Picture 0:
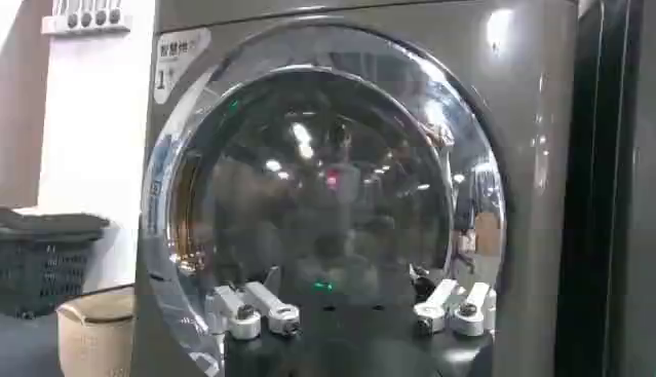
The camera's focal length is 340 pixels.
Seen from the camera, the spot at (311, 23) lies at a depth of 53 cm.
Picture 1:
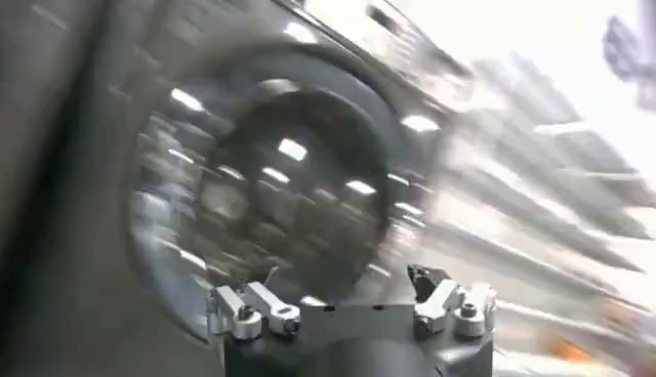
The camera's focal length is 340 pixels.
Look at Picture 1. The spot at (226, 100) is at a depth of 63 cm.
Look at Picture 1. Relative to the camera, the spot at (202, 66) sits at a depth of 59 cm.
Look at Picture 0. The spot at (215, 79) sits 56 cm from the camera.
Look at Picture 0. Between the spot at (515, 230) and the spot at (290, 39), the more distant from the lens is the spot at (290, 39).
